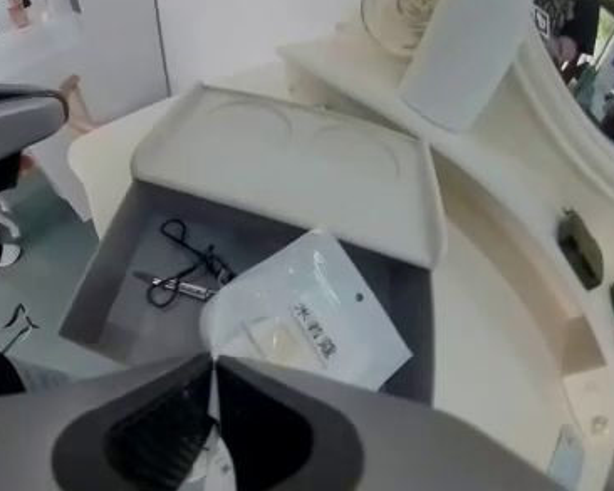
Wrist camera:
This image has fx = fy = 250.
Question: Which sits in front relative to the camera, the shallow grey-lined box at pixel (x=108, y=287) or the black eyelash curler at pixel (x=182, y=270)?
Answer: the shallow grey-lined box

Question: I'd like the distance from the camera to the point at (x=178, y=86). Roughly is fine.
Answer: 733 millimetres

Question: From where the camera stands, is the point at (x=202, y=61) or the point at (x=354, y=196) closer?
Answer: the point at (x=354, y=196)

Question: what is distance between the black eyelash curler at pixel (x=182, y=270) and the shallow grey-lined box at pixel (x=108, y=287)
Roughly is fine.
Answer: 62 millimetres

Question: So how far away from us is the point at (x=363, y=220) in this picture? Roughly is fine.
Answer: 188 millimetres

